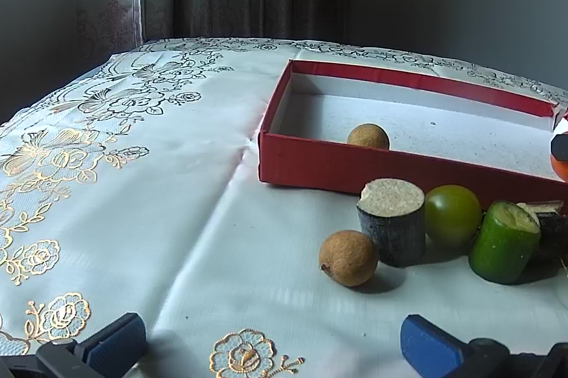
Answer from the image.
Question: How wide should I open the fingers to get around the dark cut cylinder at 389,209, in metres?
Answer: Something like 0.031 metres.

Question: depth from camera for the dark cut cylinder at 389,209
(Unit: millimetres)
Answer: Depth: 176 millimetres.

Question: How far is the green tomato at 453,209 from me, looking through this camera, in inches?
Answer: That's 7.2 inches.

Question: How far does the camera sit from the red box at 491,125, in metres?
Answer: I'd estimate 0.343 metres.

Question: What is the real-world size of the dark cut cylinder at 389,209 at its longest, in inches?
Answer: 1.8 inches end to end.

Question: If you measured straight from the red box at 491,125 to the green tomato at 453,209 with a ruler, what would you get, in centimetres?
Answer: Approximately 22.7 centimetres.

